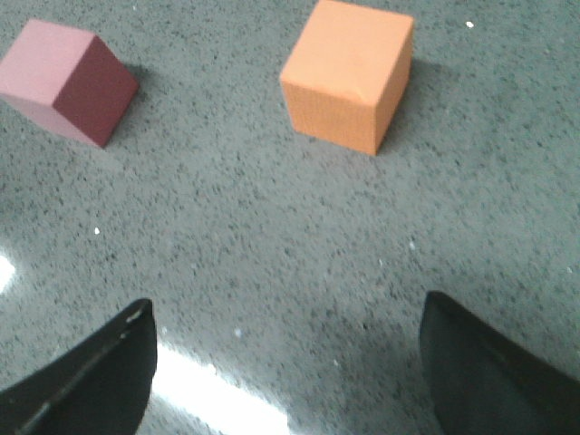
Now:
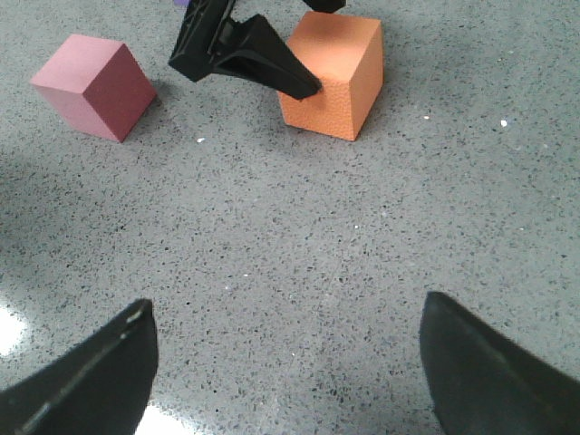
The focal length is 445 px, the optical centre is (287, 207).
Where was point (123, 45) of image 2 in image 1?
[95, 37]
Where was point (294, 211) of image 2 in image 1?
[308, 241]
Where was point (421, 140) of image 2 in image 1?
[455, 155]
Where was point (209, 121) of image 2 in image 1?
[204, 123]
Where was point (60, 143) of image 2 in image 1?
[31, 147]
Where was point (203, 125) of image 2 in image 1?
[197, 128]
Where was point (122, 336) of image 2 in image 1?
on the gripper
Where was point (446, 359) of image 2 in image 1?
on the gripper
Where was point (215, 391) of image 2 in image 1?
out of view
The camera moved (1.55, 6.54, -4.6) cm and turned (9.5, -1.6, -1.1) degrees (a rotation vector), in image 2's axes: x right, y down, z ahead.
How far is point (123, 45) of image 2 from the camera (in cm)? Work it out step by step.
Same point in image 1: (95, 37)
Lens distortion: small
Corrected for the turn = (95, 37) rotated by (-9.5, 1.6, 1.1) degrees = (121, 115)
Parallax in y = 115 - 45 = 70 px
Pixels from centre = 115 - 207 = -92 px
Depth = (focal length × move down - pixels from centre × move ahead) / parallax = (445 × 6.54 - (-92) × (-4.6)) / 70 = (2910.3 - 423.2) / 70 = 2487.1 / 70 = 35.5 cm
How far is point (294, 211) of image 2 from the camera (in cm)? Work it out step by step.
Same point in image 1: (308, 241)
Lens distortion: small
Corrected for the turn = (308, 241) rotated by (-9.5, 1.6, 1.1) degrees = (320, 318)
Parallax in y = 318 - 211 = 107 px
Pixels from centre = 318 - 207 = 111 px
Depth = (focal length × move down - pixels from centre × move ahead) / parallax = (445 × 6.54 - 111 × (-4.6)) / 107 = (2910.3 - (-510.6)) / 107 = 3420.9 / 107 = 32.0 cm
